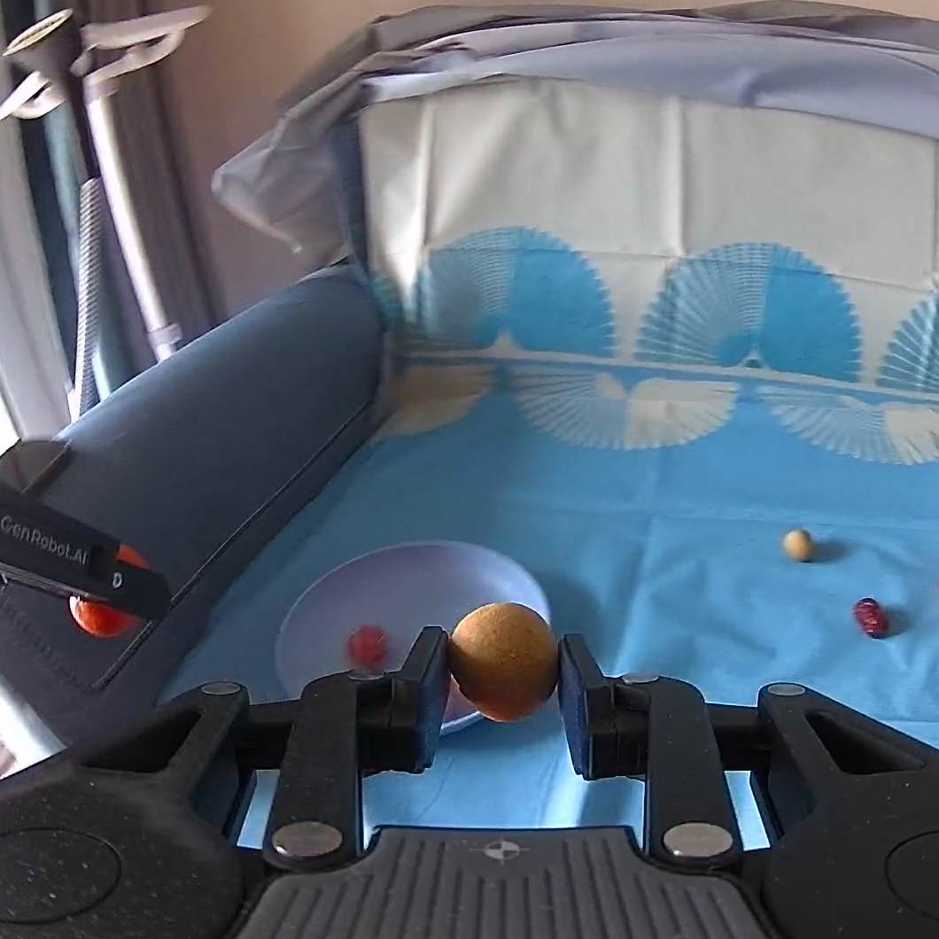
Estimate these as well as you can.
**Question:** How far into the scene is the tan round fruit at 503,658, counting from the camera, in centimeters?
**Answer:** 12.3

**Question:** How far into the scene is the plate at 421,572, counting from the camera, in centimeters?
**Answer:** 52.6

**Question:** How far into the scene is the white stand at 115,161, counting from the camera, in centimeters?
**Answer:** 73.3

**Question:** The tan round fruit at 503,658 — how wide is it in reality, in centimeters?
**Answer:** 2.1

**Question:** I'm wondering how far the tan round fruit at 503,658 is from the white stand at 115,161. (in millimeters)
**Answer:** 961

